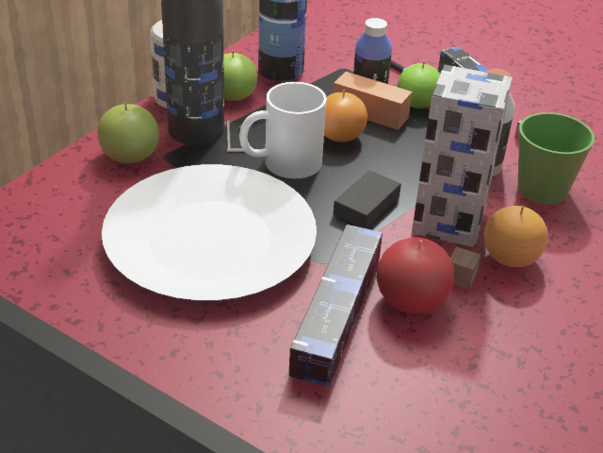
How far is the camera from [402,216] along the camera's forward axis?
1.154 metres

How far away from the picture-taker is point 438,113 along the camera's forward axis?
1.019 meters

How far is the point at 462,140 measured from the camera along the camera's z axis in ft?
3.381

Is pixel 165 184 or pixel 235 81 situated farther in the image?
pixel 235 81

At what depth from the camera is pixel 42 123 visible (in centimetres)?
146.7

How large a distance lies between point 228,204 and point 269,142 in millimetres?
100

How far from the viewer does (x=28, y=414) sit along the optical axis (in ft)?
2.632

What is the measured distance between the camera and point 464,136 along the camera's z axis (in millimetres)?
1027

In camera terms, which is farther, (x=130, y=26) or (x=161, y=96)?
(x=130, y=26)

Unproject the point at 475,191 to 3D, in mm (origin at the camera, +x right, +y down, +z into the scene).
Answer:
(195, -40, 1065)

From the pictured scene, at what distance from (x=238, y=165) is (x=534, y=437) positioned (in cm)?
52.2

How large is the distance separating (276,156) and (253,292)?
0.800 ft

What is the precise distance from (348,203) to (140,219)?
0.246 meters

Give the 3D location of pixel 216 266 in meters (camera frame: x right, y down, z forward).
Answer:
(-0.096, 0.045, 1.063)

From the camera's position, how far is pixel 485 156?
103.4cm

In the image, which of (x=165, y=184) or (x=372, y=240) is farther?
(x=165, y=184)

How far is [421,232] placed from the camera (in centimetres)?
112.3
